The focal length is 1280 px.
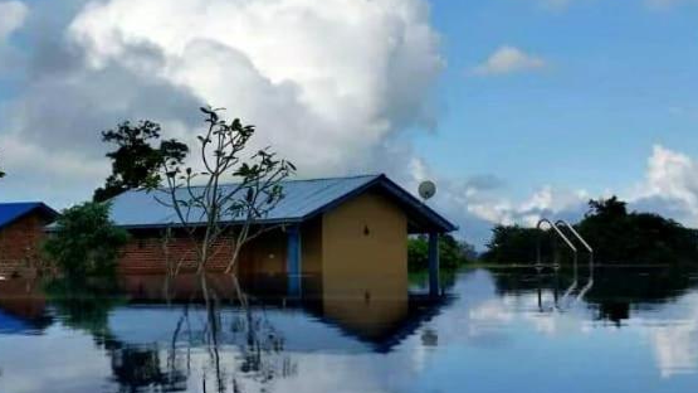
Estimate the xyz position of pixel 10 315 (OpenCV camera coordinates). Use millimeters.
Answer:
(-4856, 1706, 18222)

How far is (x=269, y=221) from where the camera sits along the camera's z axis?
4211 cm

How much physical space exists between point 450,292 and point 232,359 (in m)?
17.3

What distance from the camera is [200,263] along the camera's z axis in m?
41.5

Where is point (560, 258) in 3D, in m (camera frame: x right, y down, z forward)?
(10.07, 2.96, 61.42)

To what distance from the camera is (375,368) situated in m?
10.2

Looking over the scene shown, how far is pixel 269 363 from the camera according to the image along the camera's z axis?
10562mm

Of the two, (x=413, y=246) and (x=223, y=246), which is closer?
(x=223, y=246)

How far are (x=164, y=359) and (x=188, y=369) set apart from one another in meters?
0.91

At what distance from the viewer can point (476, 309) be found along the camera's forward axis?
2001 cm

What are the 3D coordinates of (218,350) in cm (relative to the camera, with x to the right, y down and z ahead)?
(-121, 142, 1177)

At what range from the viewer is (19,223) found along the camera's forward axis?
47575mm

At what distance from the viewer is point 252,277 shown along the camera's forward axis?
40455 mm

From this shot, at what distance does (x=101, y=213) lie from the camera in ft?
139

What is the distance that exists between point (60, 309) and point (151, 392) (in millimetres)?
11885

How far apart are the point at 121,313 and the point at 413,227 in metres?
30.2

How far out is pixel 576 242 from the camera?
62.7m

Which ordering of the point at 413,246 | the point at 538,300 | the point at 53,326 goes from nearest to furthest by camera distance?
the point at 53,326 < the point at 538,300 < the point at 413,246

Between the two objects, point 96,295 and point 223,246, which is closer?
point 96,295

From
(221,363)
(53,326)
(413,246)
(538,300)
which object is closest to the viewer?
(221,363)

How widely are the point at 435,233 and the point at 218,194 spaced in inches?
352

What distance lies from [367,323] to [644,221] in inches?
2047

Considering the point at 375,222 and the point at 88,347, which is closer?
the point at 88,347
